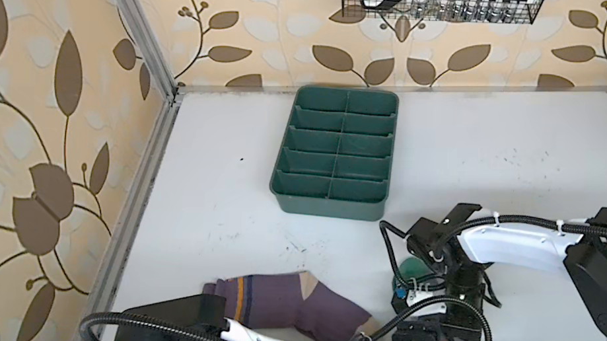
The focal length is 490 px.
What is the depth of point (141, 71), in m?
1.15
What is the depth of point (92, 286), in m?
0.95
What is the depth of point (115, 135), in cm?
102.2
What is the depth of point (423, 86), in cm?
126.7
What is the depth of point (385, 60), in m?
1.20
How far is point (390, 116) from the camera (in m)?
1.07
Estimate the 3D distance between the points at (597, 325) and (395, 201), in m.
0.56
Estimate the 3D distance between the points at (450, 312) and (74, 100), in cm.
76.8
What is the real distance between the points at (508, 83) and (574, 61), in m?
0.16
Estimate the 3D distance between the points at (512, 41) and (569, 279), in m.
0.76
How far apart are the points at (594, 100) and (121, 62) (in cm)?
110.6
